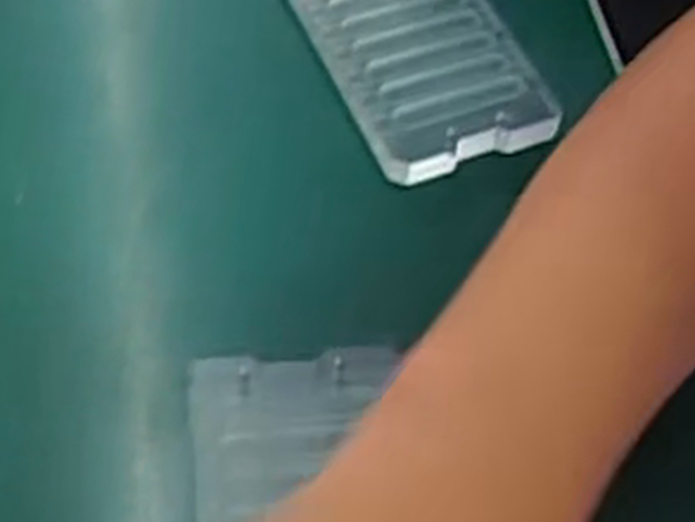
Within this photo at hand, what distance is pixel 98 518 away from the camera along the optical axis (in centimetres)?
41.0

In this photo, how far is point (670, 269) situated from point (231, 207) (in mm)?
168

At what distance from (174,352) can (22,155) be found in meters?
0.103

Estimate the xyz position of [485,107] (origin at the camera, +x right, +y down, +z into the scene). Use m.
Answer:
(0.050, -0.056, 0.490)

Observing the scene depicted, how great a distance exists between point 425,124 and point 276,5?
9.1cm

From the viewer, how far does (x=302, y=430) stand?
0.416m

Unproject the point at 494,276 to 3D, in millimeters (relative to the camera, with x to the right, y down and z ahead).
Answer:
(39, 4, 358)

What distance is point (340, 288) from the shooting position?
45.6 centimetres

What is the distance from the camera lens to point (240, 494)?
40.5 cm

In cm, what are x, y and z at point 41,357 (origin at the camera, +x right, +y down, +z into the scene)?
(-10.0, 3.1, 44.0)

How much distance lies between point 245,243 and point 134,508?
0.339 feet

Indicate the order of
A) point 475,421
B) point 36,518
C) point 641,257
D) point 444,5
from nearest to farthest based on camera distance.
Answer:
point 475,421, point 641,257, point 36,518, point 444,5

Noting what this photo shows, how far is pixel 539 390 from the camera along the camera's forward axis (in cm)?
34.1

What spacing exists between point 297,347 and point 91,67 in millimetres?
152

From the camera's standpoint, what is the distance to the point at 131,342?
444 millimetres

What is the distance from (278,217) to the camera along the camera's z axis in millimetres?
476

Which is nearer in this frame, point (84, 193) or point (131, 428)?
point (131, 428)

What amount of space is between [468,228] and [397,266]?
0.031 m

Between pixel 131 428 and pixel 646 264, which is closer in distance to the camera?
pixel 646 264

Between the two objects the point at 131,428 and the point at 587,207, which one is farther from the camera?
the point at 131,428

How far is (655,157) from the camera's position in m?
0.385

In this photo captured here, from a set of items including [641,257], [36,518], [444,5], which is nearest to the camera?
[641,257]

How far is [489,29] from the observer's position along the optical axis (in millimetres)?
512
